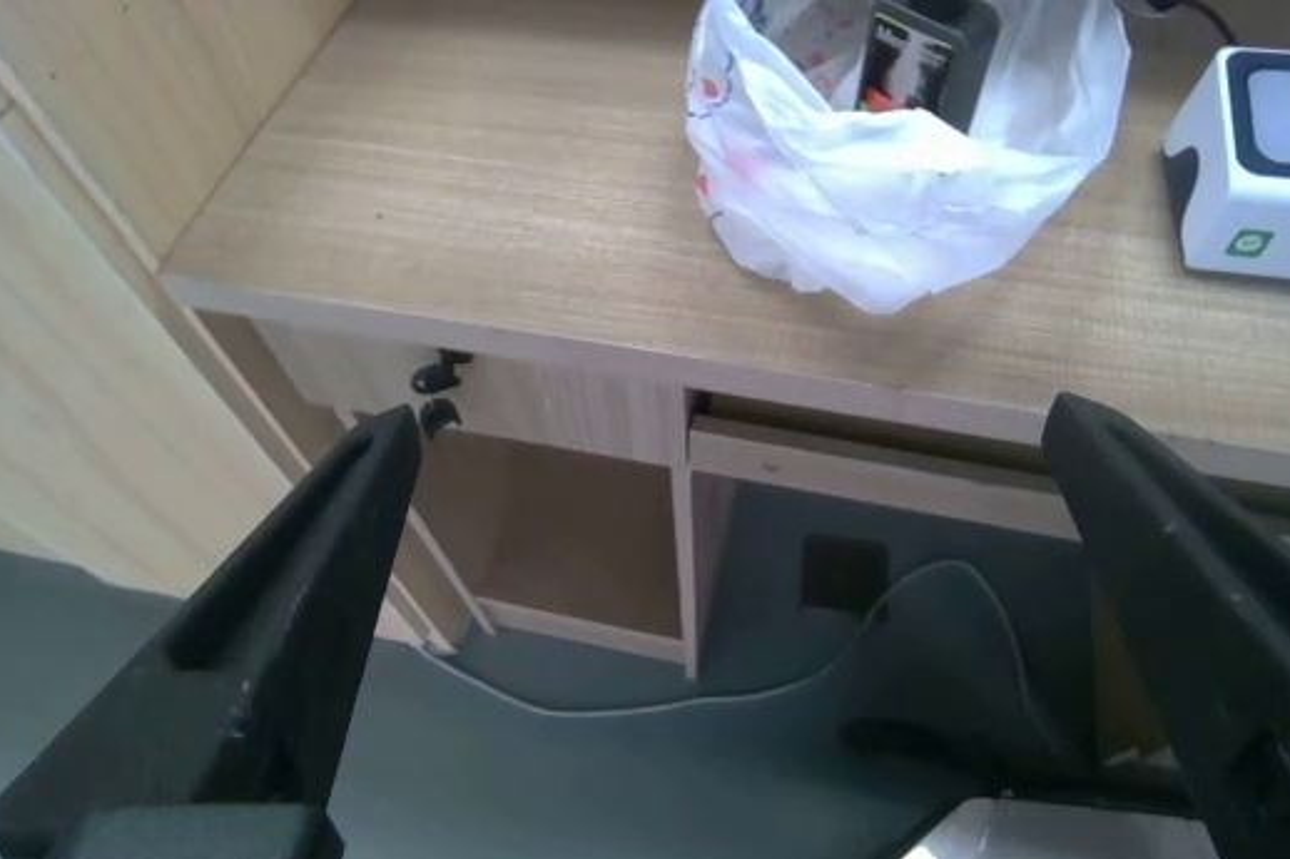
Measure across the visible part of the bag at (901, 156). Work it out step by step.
Physical span ≈ 20.8 cm
Endpoints: (698, 156), (1104, 156)
Span in pixels = 1104 - 698 = 406 px
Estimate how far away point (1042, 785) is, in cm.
97.4
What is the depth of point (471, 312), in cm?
46.0
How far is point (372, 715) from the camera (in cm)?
108.0
